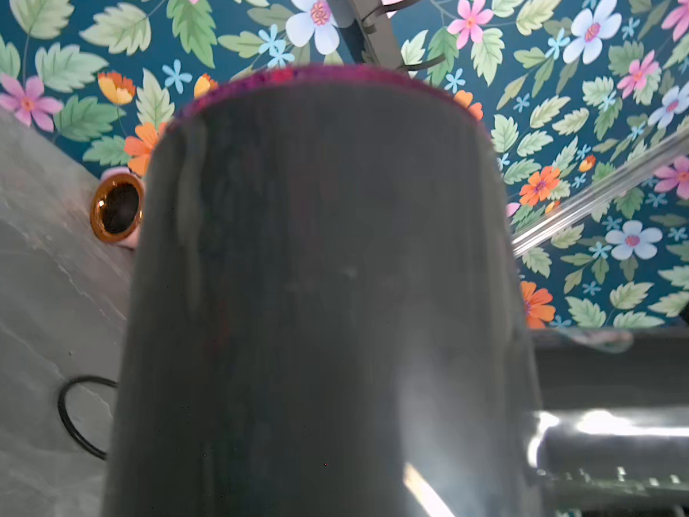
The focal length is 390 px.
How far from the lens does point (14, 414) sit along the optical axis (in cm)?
26.3

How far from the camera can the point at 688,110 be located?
0.774 meters

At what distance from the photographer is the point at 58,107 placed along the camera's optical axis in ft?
1.472

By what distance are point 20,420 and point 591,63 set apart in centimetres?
81.8

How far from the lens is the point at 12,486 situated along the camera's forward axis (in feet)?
0.790

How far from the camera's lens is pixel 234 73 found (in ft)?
1.603

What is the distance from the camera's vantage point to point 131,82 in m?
0.459

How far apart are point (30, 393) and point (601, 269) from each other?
2.952 ft

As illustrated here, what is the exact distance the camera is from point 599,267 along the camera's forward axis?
2.568 ft

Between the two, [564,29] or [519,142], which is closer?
[564,29]

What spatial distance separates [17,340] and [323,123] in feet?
1.158

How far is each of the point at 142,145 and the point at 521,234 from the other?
29.39 inches

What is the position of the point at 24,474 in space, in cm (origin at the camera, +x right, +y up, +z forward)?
(-21.5, -13.6, 25.0)

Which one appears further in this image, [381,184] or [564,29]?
[564,29]

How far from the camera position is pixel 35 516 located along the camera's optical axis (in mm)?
243

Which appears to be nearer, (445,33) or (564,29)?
(445,33)

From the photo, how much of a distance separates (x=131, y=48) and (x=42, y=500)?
420mm

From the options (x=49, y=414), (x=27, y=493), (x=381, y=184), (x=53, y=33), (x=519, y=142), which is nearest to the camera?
(x=381, y=184)

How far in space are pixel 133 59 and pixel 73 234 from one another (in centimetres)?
20.0

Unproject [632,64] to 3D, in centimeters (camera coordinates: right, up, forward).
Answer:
(47.4, 29.8, 65.1)

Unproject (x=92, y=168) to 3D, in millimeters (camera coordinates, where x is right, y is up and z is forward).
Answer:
(-326, 108, 496)

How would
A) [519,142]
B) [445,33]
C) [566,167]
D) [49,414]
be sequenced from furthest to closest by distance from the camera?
[566,167] → [519,142] → [445,33] → [49,414]

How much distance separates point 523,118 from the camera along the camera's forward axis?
652 millimetres
